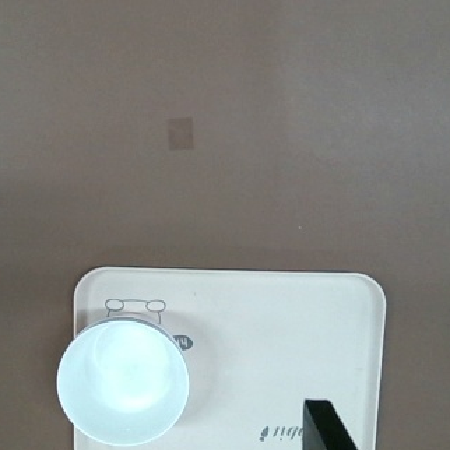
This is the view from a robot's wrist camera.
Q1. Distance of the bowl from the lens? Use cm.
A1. approx. 52.8 centimetres

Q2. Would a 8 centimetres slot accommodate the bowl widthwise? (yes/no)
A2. no

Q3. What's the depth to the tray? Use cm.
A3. approx. 54.2 centimetres

